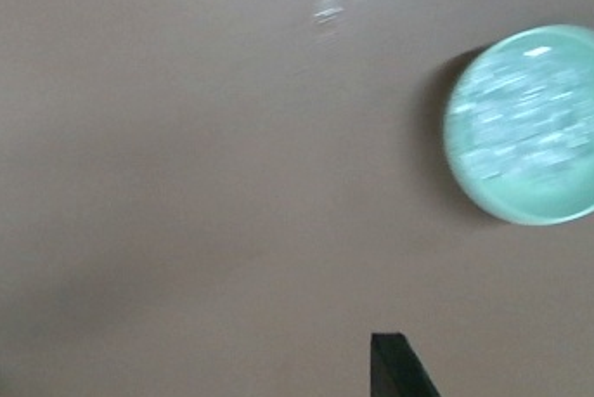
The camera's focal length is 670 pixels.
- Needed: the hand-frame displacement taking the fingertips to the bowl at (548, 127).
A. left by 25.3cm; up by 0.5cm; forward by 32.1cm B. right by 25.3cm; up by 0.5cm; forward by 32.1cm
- B
